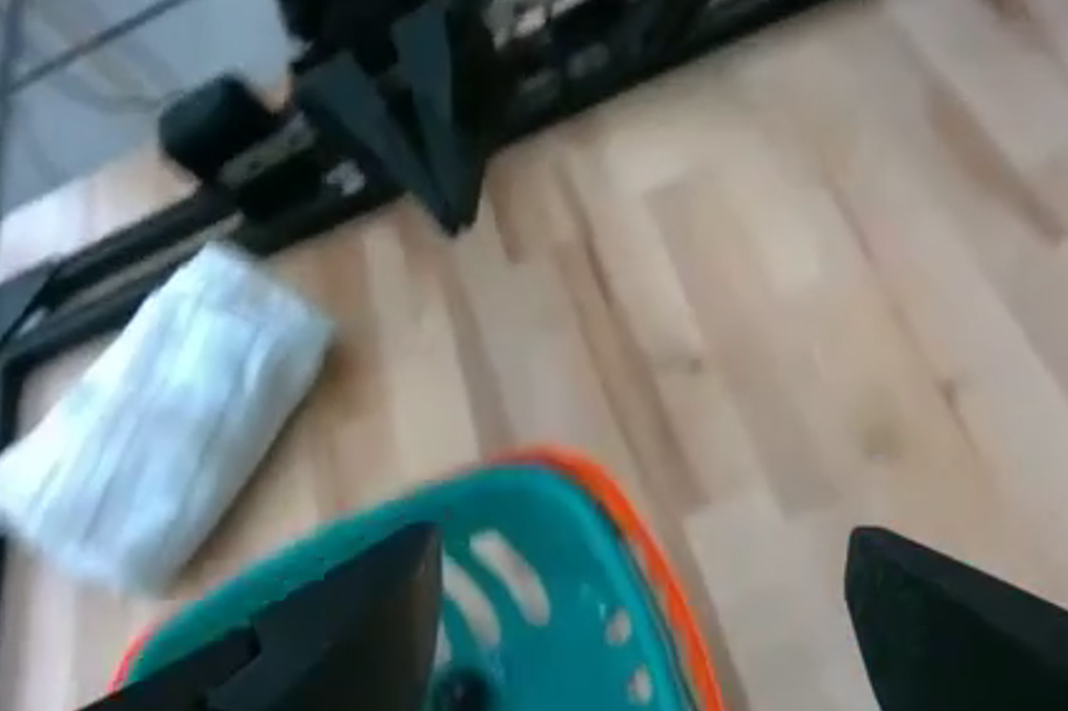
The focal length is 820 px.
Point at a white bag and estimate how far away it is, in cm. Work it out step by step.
Position in the image: (164, 435)
Edges: (48, 559), (286, 286)
Apparent size = √((286 - 48)² + (559 - 286)²) = 362 px
Physical size ≈ 19.5 cm
Distance from the camera = focal length × physical size / apparent size = 820 × 19.5 / 362 = 44.2 cm
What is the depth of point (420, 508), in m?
0.32
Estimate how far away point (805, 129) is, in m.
0.48
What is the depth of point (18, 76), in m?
2.62
